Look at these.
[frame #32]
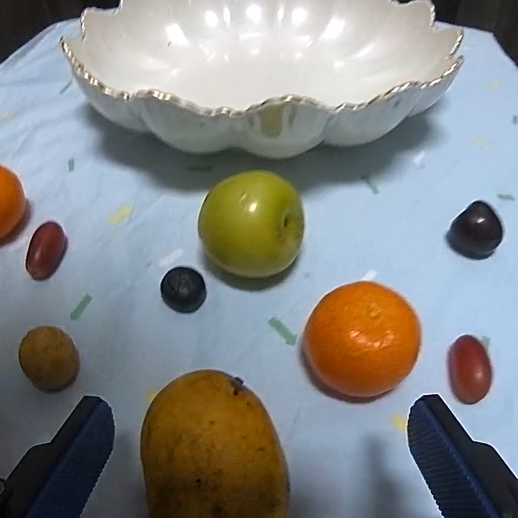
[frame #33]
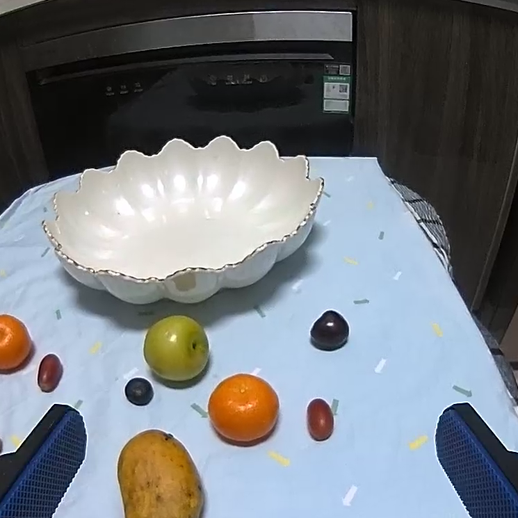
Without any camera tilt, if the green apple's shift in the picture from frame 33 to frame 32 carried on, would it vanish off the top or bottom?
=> Top
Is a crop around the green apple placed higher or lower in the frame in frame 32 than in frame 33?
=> Higher
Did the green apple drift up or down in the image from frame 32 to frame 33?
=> Down
